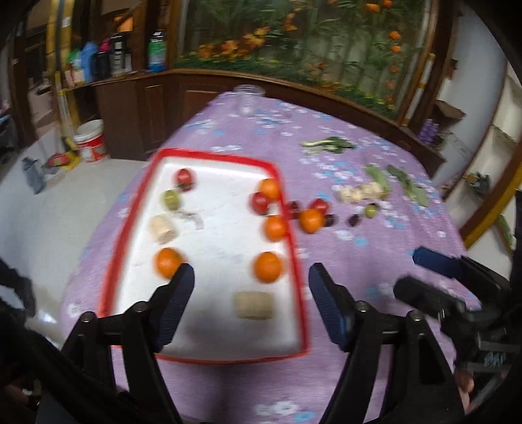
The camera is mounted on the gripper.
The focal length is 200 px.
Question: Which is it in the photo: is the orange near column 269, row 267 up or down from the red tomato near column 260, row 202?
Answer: down

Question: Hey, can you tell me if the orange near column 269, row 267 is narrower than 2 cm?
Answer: nope

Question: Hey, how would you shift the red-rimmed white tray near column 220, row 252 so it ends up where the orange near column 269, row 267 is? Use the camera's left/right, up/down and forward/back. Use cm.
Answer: 5.7 right, 1.1 down and 2.8 back

